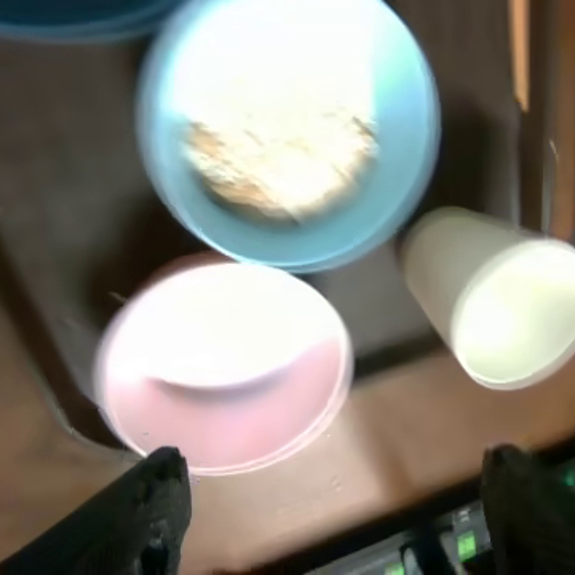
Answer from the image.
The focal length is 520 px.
Give the horizontal offset in the image from the fingertips to the white bowl near (224, 368). -> Left: 2.4 inches.
Quick one: lateral offset from the jaws to the light-blue bowl near (288, 128)? -> Left: 0.8 inches.
How big is the gap between the gripper tips and the small white cup? -> 7.9 inches.
how far ahead along the gripper direction is the light-blue bowl near (288, 128) -> 7.0 inches.
How far past the fingertips, in the pointing direction, is the white bowl near (224, 368)? -> 6.9 inches.
